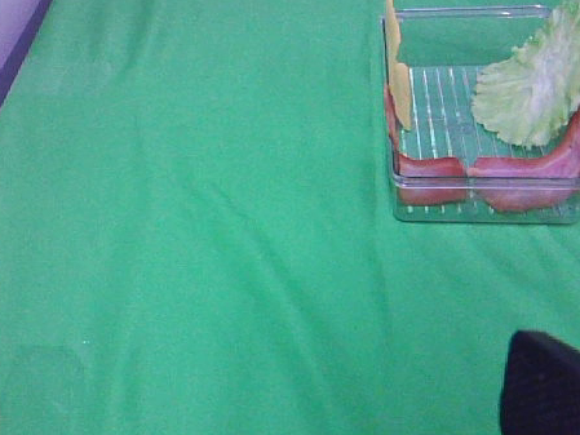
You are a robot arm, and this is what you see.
Which of the point at (131, 334) or the point at (283, 169) is the shorter distance from the camera?
the point at (131, 334)
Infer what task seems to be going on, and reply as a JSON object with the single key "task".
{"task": "handling sandwich ingredients kept in a clear container"}
Estimate depth: the lettuce @ (539, 75). Round it.
49 centimetres
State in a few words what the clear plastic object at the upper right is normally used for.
Holding or storing items
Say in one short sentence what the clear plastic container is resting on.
The clear plastic container is on a green cloth.
